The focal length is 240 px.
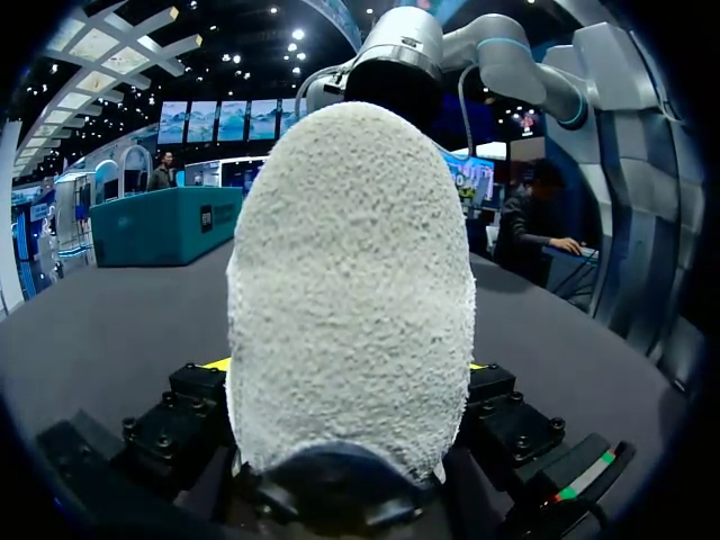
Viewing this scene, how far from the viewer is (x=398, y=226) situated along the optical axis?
52 millimetres

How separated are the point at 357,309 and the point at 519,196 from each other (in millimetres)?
1628

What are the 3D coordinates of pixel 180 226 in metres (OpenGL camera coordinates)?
(-0.297, 0.074, -0.329)

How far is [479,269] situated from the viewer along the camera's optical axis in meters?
0.40

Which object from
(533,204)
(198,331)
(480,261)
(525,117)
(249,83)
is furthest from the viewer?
(249,83)

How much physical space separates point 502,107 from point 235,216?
190.68 inches

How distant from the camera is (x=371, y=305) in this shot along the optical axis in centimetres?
4.9

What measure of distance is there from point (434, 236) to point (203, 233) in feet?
1.60

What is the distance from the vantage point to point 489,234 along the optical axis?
150.9cm

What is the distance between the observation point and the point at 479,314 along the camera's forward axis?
0.765ft

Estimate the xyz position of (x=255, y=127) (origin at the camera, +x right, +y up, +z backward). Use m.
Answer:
(-2.072, 3.048, -4.167)

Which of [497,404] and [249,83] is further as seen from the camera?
[249,83]

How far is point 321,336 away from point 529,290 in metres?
0.38

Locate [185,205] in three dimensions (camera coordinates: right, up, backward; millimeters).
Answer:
(-292, 112, -331)

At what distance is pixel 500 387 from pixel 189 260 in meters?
0.46

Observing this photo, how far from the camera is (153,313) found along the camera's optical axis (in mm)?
193

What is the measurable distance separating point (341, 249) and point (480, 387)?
6.1 centimetres

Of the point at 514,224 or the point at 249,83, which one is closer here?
the point at 514,224

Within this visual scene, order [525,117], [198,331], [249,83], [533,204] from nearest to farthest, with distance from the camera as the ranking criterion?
[198,331]
[533,204]
[525,117]
[249,83]

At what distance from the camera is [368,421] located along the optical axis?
4.5 cm

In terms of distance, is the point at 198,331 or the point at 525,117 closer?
the point at 198,331

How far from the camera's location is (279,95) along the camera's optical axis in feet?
13.03

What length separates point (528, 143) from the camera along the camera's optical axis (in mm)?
2864
